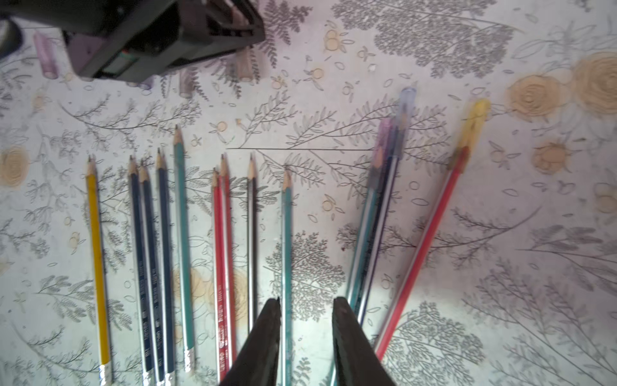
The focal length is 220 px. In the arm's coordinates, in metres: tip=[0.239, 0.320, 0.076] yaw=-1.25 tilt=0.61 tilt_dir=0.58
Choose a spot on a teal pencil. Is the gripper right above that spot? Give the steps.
Teal pencil: pixel (178, 146)
Going straight down, the gripper lands at: (322, 276)
Offset right in the image ≈ -0.118 m
Offset up in the image ≈ 0.094 m
Image right, in the arm's axes = (cos(yaw), sin(yaw)) = (cos(-1.25), sin(-1.25)) = (0.315, -0.949)
Image up, in the arm's axes = (-sin(yaw), cos(yaw)) = (0.949, 0.315)
Move = offset right · image right + offset up · image up = -0.118 · (0.315, -0.949) + 0.094 · (0.949, 0.315) = (0.052, 0.142) m
New position = tip + move = (0.239, 0.320) + (0.052, 0.142) = (0.291, 0.462) m
Length of the move = √(0.052² + 0.142²) = 0.151 m
Lined up (within 0.02 m)? 0.151 ≥ 0.02, so no
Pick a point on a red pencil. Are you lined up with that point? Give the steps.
Red pencil: pixel (472, 129)
Going straight down, the gripper lands at: (322, 276)
Offset right in the image ≈ 0.103 m
Offset up in the image ≈ 0.095 m
Image right, in the arm's axes = (cos(yaw), sin(yaw)) = (cos(-1.25), sin(-1.25)) = (0.315, -0.949)
Image up, in the arm's axes = (-sin(yaw), cos(yaw)) = (0.949, 0.315)
Move = offset right · image right + offset up · image up = 0.103 · (0.315, -0.949) + 0.095 · (0.949, 0.315) = (0.123, -0.068) m
New position = tip + move = (0.239, 0.320) + (0.123, -0.068) = (0.362, 0.252) m
Length of the move = √(0.123² + (-0.068)²) = 0.141 m
Lined up (within 0.02 m)? 0.141 ≥ 0.02, so no
